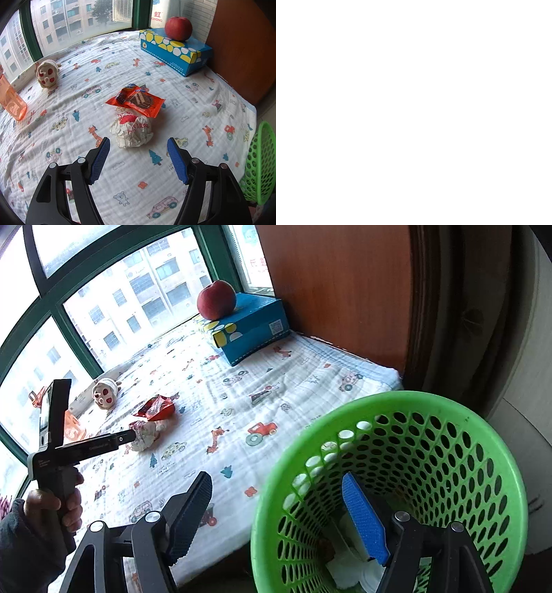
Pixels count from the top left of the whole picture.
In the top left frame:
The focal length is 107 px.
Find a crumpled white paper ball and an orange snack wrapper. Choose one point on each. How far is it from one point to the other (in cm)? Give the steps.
Crumpled white paper ball: at (132, 131), depth ≈ 14.3 cm
Orange snack wrapper: at (138, 102), depth ≈ 19.1 cm
Difference across the image ≈ 4.5 cm
Depth difference = 19.1 - 14.3 = 4.8 cm
Straight-line distance = sqrt(difference across the image^2 + depth difference^2) = sqrt(4.5^2 + 4.8^2) = 6.6 cm
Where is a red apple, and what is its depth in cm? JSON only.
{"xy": [178, 28], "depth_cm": 20.9}
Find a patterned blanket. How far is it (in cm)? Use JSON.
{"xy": [120, 173], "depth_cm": 15.1}
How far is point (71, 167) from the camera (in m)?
0.06
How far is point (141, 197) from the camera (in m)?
0.13
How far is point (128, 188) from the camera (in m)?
0.14
